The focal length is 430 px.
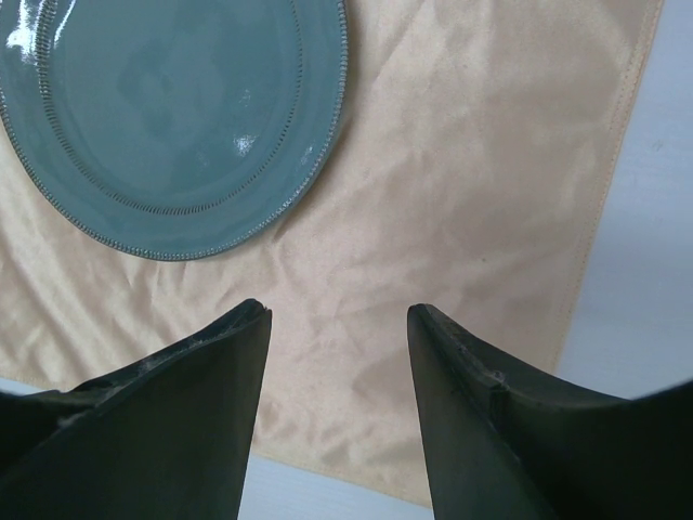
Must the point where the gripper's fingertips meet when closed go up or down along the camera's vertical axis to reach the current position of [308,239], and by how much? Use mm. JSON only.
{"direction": "up", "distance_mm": 29}

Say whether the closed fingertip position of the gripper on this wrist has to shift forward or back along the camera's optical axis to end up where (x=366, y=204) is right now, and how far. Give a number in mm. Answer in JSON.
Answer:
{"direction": "forward", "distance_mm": 94}

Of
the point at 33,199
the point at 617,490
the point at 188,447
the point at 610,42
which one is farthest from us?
the point at 33,199

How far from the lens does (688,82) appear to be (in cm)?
20.3

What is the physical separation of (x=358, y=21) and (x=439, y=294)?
15.6 cm

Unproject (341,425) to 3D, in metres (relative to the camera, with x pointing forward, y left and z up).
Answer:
(0.268, 0.001, -0.106)

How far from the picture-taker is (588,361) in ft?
0.762

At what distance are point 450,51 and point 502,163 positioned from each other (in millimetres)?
65

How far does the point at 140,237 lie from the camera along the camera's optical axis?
25.7 centimetres

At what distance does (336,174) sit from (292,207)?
3.2cm

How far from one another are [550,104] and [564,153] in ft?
0.085

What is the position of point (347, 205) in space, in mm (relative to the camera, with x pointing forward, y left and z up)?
(245, -2, 30)

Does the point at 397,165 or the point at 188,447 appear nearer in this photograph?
the point at 188,447

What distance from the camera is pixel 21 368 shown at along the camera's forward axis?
312 mm

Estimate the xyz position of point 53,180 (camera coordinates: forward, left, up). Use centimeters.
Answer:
(26.2, 18.0, 4.8)

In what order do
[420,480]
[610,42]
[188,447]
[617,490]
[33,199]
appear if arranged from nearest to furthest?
1. [617,490]
2. [188,447]
3. [610,42]
4. [420,480]
5. [33,199]

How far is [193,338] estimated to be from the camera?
10.3cm

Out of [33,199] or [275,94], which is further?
[33,199]

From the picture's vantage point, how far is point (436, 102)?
227 millimetres

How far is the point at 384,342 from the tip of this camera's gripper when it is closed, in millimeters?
113

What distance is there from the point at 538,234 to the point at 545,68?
0.278ft

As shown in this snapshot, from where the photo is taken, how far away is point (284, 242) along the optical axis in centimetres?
25.6

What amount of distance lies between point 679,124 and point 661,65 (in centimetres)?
3.0

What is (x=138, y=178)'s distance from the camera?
25.9 centimetres

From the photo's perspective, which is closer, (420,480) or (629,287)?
(629,287)

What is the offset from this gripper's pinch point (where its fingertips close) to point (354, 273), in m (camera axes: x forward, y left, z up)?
(0.102, -0.009, 0.009)

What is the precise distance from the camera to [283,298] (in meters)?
0.262
